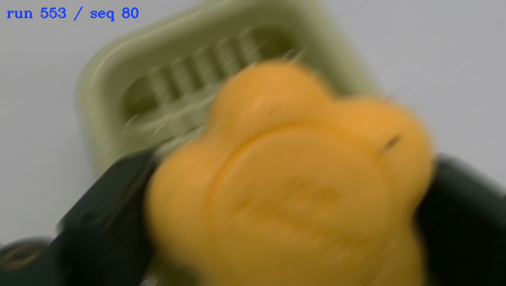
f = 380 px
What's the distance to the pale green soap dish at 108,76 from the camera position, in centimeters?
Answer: 12.2 centimeters
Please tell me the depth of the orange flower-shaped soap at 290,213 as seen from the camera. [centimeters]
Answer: 7.0 centimeters
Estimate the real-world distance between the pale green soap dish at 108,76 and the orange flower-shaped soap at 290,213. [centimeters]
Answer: 8.3 centimeters
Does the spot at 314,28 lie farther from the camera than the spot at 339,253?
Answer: yes
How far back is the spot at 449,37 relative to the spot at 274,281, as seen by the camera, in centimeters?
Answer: 8.6 centimeters
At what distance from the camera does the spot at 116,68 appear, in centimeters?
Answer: 12.3 centimeters
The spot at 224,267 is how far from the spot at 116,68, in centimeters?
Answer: 8.2 centimeters
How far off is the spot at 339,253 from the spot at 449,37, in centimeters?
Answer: 12.4 centimeters
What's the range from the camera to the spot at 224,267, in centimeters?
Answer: 7.0 centimeters
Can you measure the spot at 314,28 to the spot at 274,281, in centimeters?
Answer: 8.4 centimeters
